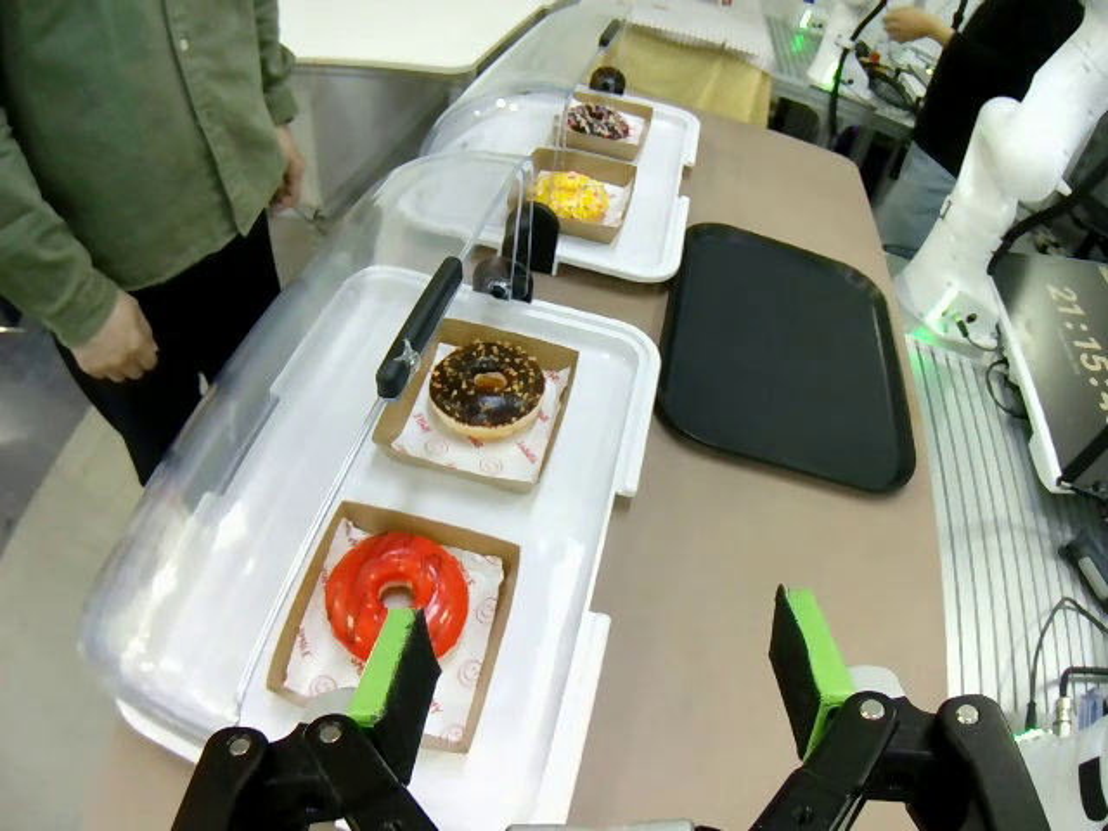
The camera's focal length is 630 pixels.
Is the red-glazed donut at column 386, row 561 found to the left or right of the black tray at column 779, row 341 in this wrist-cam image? Left
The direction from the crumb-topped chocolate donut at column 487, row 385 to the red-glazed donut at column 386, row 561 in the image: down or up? Down
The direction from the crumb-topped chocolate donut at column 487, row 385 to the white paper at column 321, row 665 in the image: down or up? Down
